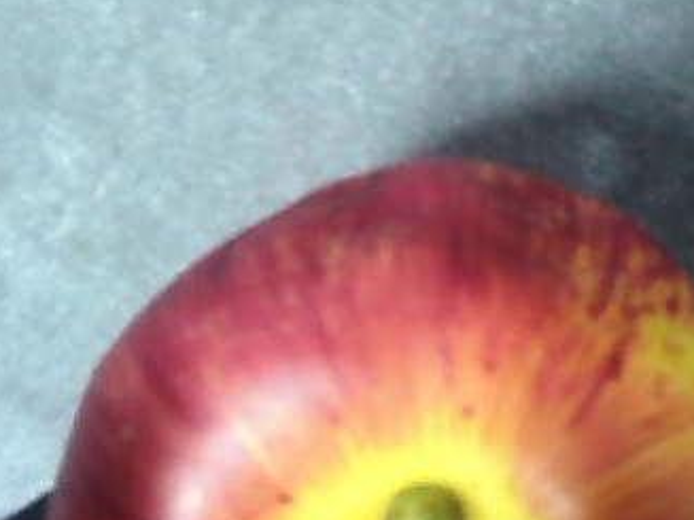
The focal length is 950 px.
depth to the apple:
3.0 in
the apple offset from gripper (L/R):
left: 0.1 in
